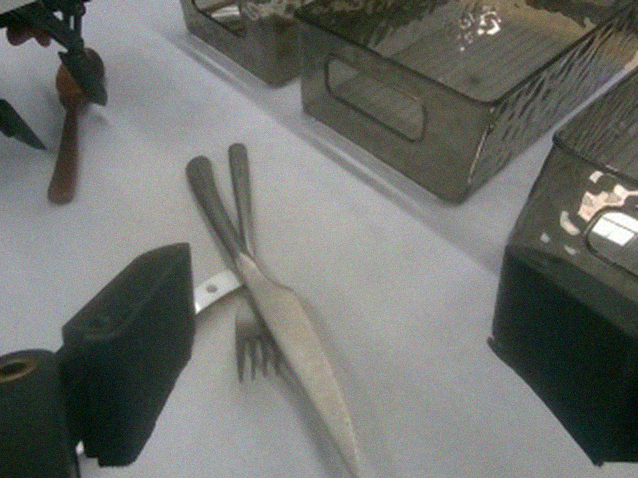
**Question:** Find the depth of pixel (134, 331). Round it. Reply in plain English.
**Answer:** I'd estimate 3 in.

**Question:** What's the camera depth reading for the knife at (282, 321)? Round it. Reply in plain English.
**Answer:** It's 8 in away.

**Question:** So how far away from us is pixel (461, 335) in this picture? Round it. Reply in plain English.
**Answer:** Its depth is about 9 in.

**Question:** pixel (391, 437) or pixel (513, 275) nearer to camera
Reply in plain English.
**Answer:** Pixel (513, 275), it seems.

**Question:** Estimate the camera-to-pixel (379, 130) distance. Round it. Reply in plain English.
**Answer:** Roughly 11 in from the viewpoint.

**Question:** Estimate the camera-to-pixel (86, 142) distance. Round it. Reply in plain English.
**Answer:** The camera is 13 in from pixel (86, 142).

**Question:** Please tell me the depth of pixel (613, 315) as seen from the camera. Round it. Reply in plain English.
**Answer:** The depth is 3 in.

